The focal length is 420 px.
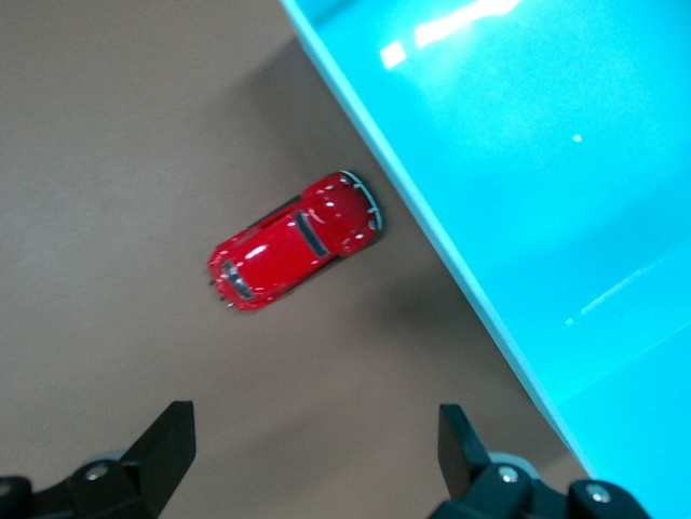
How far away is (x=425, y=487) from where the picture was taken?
30.4cm

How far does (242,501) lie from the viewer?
0.978ft

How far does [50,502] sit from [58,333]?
8.07 inches

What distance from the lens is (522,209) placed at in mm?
269

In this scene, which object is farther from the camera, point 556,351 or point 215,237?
point 556,351

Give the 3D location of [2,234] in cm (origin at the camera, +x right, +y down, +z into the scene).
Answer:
(-21.4, -1.7, 25.6)

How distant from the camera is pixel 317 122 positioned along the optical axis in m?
0.254

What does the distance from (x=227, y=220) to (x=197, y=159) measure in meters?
0.041

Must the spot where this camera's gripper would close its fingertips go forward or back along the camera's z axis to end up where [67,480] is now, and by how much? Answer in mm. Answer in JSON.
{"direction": "back", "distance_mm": 60}

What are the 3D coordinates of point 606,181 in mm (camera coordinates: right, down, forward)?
(168, -52, 269)

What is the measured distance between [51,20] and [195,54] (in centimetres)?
8.2

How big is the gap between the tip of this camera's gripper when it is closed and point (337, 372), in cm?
12.1

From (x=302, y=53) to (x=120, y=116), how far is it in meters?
0.115

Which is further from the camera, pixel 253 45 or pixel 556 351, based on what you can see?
pixel 556 351

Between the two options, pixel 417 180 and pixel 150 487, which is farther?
pixel 417 180

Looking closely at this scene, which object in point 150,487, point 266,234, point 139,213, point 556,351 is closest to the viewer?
point 150,487

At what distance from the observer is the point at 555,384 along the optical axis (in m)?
0.292

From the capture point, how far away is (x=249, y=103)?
0.821ft

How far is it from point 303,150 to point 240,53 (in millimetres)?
67

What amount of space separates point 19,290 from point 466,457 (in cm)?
28.6

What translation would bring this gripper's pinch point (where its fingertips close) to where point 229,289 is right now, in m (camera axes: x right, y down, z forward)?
(-0.059, -0.043, 0.081)

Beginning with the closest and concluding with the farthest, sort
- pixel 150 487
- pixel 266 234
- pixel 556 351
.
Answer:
pixel 150 487 < pixel 266 234 < pixel 556 351

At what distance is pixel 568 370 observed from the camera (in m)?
0.291

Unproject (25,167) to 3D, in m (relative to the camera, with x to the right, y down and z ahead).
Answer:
(-0.195, -0.057, 0.250)

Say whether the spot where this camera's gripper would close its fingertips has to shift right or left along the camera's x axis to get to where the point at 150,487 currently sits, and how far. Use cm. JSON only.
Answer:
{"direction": "left", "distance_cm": 4.5}

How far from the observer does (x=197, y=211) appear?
26.1 cm

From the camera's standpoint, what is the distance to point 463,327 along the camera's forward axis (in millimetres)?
282
